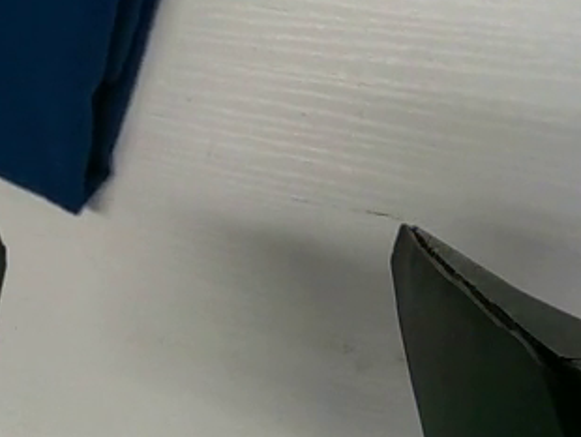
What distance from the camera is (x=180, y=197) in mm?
263

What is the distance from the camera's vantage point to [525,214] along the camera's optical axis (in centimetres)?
23.6

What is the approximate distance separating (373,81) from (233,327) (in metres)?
0.104

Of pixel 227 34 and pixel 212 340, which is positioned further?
pixel 212 340

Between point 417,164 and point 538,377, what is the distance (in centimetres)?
15.8

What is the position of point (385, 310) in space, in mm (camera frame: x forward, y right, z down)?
(258, 32, 31)

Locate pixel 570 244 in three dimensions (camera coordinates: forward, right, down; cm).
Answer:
(23.6, 8.6, 0.8)

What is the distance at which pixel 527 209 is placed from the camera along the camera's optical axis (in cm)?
23.6

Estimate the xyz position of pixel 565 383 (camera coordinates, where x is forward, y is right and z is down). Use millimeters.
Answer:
(81, 29, 17)

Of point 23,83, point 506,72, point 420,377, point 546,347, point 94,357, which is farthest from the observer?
point 94,357

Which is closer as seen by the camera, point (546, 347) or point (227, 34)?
point (546, 347)

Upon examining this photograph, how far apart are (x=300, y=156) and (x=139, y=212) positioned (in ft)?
0.216

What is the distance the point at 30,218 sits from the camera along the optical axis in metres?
0.282

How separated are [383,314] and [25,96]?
0.149 m

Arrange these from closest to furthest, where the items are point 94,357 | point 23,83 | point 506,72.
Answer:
point 506,72 < point 23,83 < point 94,357

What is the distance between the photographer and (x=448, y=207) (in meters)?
0.241

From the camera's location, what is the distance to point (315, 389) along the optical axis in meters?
0.273

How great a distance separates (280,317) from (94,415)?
96 millimetres

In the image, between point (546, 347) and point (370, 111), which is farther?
point (370, 111)

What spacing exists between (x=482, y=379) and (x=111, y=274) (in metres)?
0.200

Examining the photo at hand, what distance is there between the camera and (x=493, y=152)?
0.233m

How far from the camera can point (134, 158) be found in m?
0.263

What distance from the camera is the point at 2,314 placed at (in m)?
0.300
